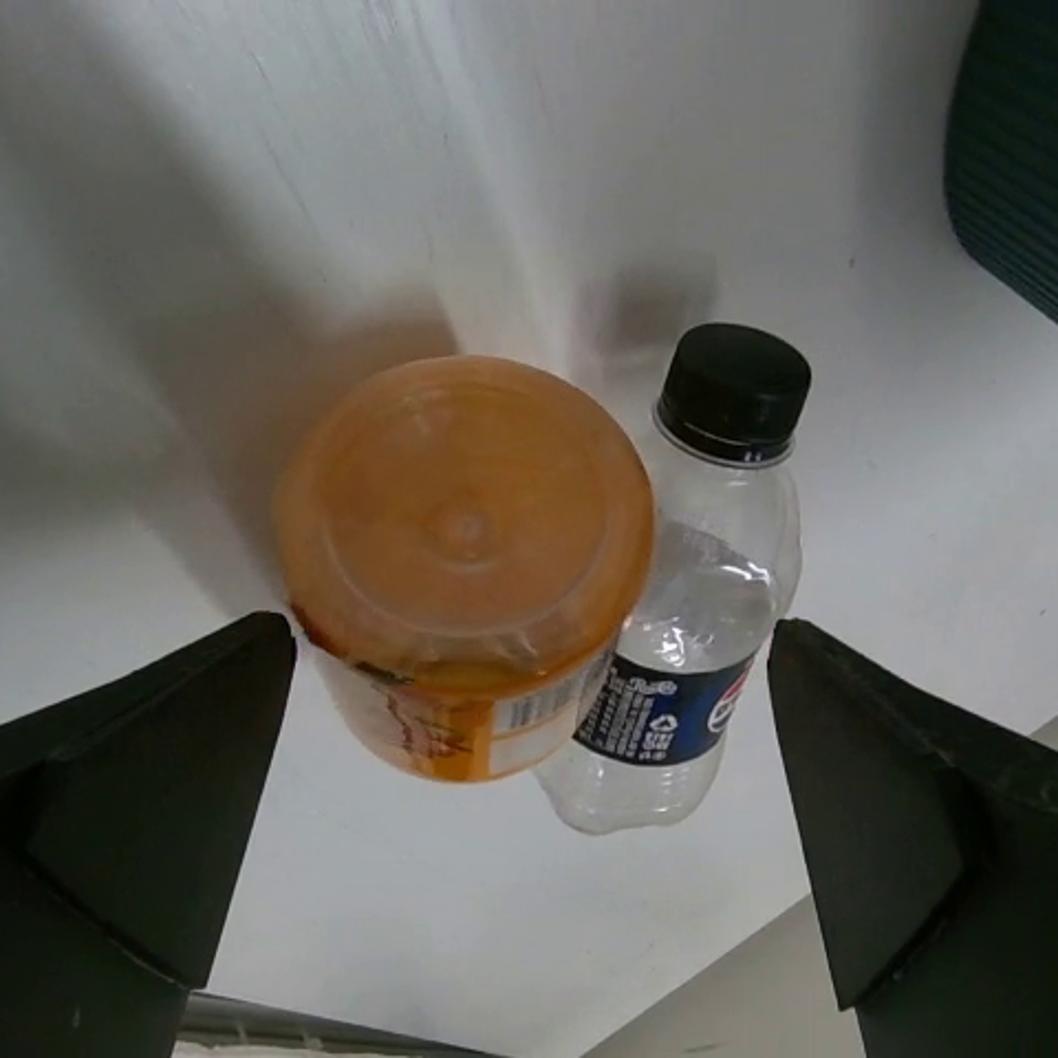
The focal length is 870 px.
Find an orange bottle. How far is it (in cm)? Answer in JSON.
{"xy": [463, 512], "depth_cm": 14.2}
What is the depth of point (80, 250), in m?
0.128
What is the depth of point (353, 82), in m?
0.131
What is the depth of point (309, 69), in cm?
12.7
